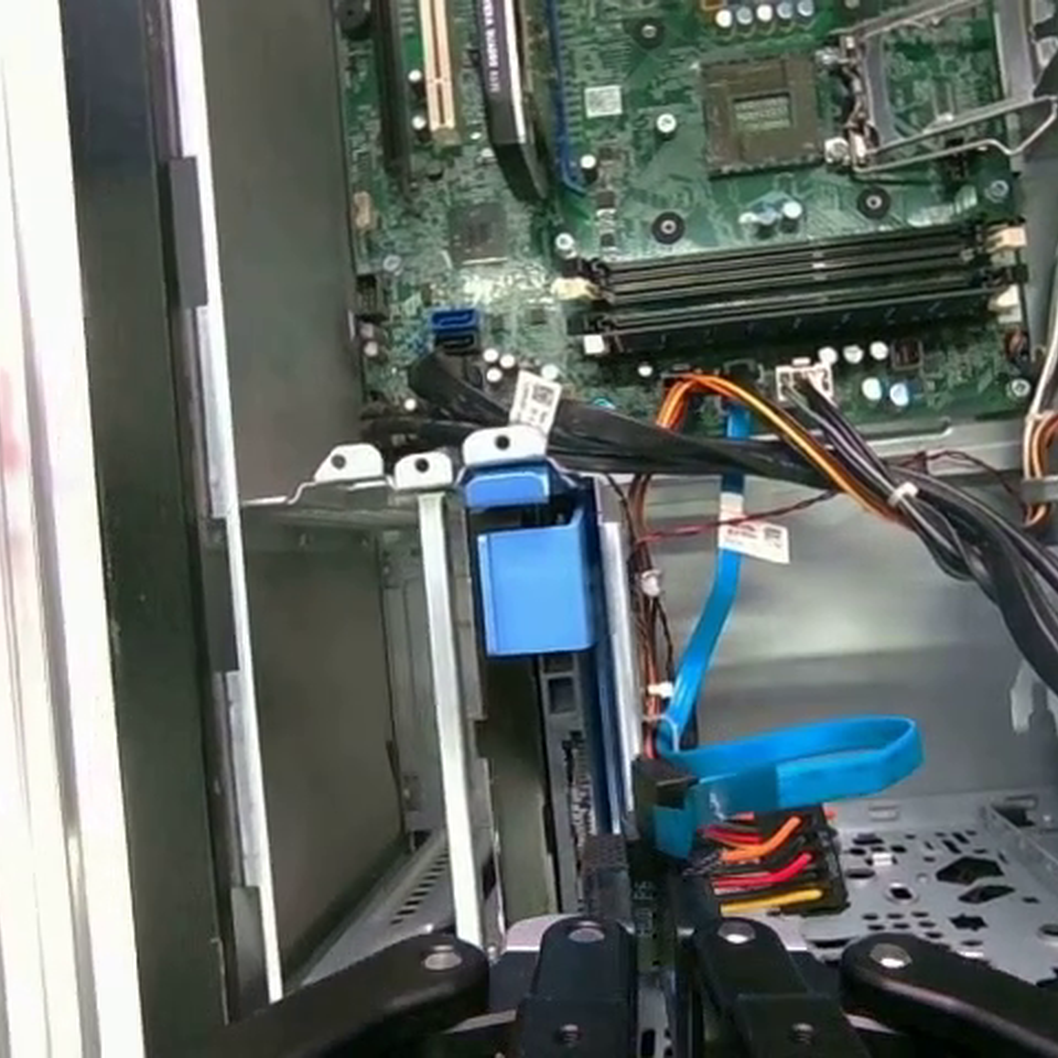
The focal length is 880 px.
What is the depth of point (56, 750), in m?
0.365
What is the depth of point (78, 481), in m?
0.366
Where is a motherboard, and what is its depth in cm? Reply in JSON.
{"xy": [611, 197], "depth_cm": 32.5}
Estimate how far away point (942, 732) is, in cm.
33.0
